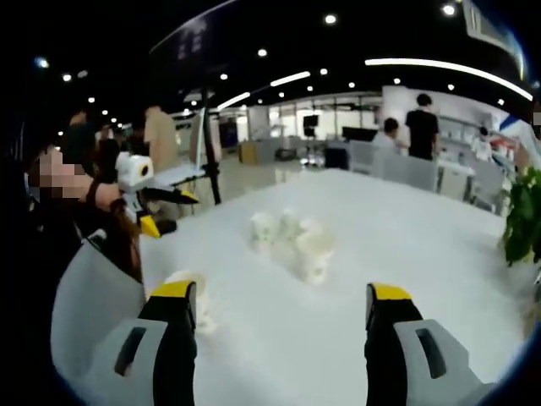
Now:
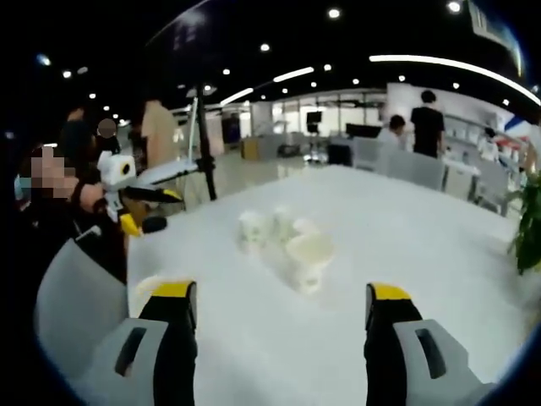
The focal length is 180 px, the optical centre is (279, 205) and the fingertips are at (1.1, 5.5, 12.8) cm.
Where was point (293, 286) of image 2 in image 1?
[301, 278]
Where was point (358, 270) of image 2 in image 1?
[358, 264]
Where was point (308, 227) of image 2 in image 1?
[313, 226]
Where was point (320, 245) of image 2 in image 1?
[324, 241]
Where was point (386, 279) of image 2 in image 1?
[386, 278]
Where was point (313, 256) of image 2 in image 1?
[319, 250]
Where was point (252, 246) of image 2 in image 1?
[263, 245]
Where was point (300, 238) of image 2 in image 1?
[305, 235]
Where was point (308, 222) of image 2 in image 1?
[313, 222]
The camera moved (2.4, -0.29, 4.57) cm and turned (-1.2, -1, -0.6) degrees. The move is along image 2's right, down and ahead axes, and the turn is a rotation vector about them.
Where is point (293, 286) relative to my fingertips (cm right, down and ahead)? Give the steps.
Same point in image 1: (301, 278)
Lens distortion: small
Without the rotation = (301, 278) rotated by (1.2, 1, 0.6) degrees = (303, 274)
Disparity in y = 274 - 286 = -12 px
Pixels from centre = 274 - 205 = 69 px
Depth = (focal length * move down - pixels from centre * move ahead) / disparity = (180 * (-0.29) - 69 * 4.57) / (-12) = (-52.2 - 315.33) / (-12) = -367.53 / (-12) = 30.6 cm
Right of the camera ≈ 2.5 cm
Down from the camera ≈ 14.8 cm
From the fingertips = (right, down, depth) - fingertips = (2.5, 14.8, 30.6) - (1.1, 5.5, 12.8) = (1.4, 9.3, 17.8) cm
Between the fingers? no
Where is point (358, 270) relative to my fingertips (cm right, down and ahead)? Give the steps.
Same point in image 1: (358, 264)
Lens distortion: too large to triangulate
Depth ≈ 31.5 cm
Right of the camera ≈ 15.6 cm
Down from the camera ≈ 12.8 cm
From the fingertips = (right, down, depth) - fingertips = (15.6, 12.8, 31.5) - (1.1, 5.5, 12.8) = (14.5, 7.3, 18.7) cm
Between the fingers? no
